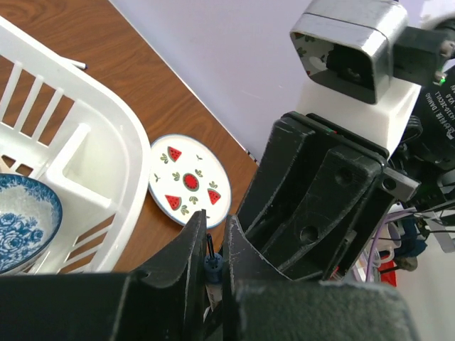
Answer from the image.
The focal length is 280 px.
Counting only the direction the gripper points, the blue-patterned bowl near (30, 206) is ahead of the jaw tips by 9.3 centimeters.
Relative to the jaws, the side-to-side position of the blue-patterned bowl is 21.1 centimeters left.
